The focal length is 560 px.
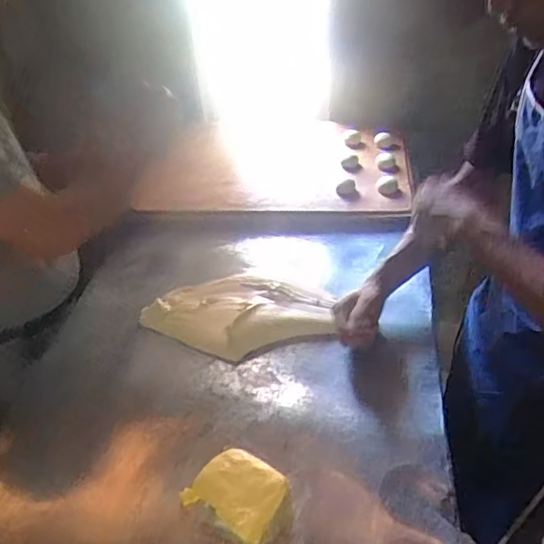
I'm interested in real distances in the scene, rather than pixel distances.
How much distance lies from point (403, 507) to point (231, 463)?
0.222m

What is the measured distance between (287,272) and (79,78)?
1.775ft

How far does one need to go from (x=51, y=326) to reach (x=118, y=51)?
0.483 meters

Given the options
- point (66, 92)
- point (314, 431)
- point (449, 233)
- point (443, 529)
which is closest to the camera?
point (443, 529)

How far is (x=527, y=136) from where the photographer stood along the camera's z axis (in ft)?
2.654

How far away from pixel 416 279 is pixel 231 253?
36.7 cm

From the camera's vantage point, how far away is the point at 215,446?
764 mm

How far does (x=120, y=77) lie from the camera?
37.85 inches

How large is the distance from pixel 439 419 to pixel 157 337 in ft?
1.565

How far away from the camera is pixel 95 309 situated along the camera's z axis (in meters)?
1.033

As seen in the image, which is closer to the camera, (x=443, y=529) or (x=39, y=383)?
(x=443, y=529)

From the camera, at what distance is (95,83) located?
3.374 ft

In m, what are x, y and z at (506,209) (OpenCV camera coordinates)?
(0.362, -0.097, 0.861)

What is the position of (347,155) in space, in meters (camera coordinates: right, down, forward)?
(0.173, -0.268, 1.292)

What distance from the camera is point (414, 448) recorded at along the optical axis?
2.534 feet

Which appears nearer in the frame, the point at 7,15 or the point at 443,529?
the point at 443,529

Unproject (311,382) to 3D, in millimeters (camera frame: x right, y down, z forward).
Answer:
(59, 166, 841)

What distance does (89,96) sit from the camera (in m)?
1.076

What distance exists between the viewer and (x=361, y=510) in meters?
0.707

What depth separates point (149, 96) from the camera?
99.5cm

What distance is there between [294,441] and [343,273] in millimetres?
465

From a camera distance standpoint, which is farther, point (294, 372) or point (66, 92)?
point (66, 92)

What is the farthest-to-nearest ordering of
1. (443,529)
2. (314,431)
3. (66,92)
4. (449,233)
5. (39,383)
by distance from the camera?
(66,92)
(39,383)
(449,233)
(314,431)
(443,529)
